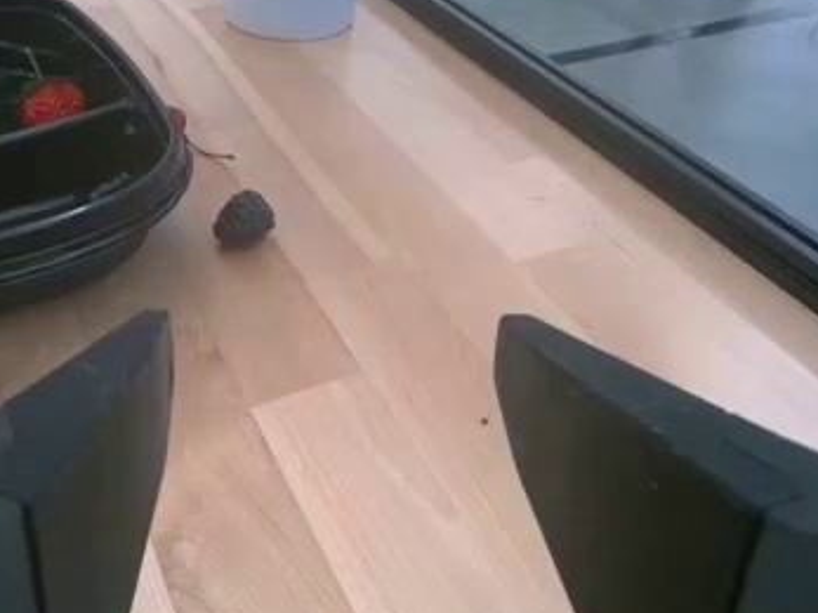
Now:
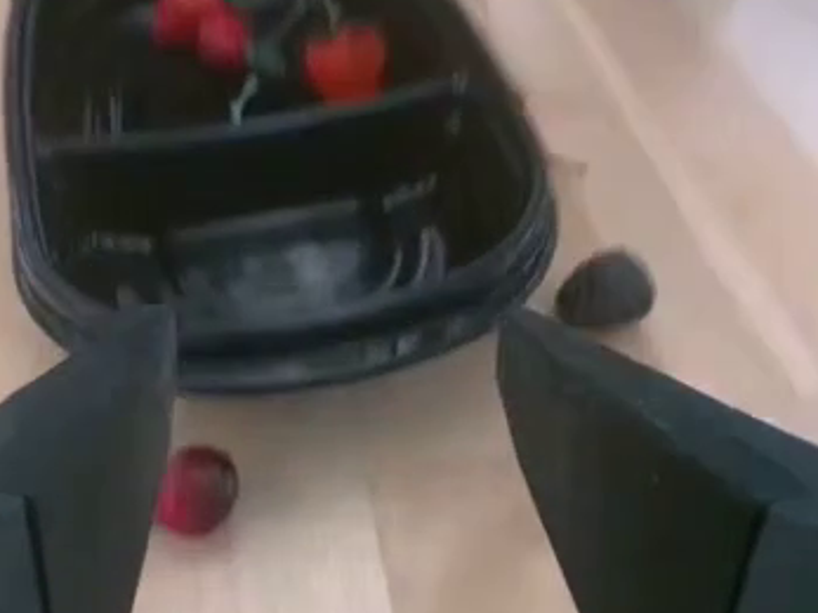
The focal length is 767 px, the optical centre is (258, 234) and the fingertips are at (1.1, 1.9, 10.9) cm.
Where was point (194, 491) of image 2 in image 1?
out of view
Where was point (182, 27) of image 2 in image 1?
out of view
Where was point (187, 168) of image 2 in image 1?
out of view
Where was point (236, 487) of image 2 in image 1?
out of view
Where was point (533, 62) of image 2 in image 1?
[198, 101]
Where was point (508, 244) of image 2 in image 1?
[153, 174]
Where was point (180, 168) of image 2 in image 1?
out of view
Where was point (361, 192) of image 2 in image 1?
[75, 190]
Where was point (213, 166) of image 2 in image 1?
out of view
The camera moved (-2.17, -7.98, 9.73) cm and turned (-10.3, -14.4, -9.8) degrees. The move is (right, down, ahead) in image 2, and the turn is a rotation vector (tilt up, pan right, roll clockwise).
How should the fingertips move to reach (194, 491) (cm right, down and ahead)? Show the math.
In image 1: out of view, so can't triangulate
Estimated depth ≈ 19.1 cm
Right of the camera = (x - centre x) * depth / focal length = (194 - 258) * 19.1 / 767 = -1.6 cm
Down from the camera = (y - centre y) * depth / focal length = (491 - 234) * 19.1 / 767 = 6.4 cm
From the fingertips = (right, down, depth) - fingertips = (-1.6, 6.4, 19.1) - (1.1, 1.9, 10.9) = (-2.7, 4.5, 8.2) cm
Is that point where the fingertips would close? no
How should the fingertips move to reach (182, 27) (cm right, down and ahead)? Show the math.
In image 1: out of view, so can't triangulate
Estimated depth ≈ 31.7 cm
Right of the camera = (x - centre x) * depth / focal length = (182 - 258) * 31.7 / 767 = -3.1 cm
Down from the camera = (y - centre y) * depth / focal length = (27 - 234) * 31.7 / 767 = -8.6 cm
From the fingertips = (right, down, depth) - fingertips = (-3.1, -8.6, 31.7) - (1.1, 1.9, 10.9) = (-4.2, -10.5, 20.8) cm
Is that point where the fingertips would close? no
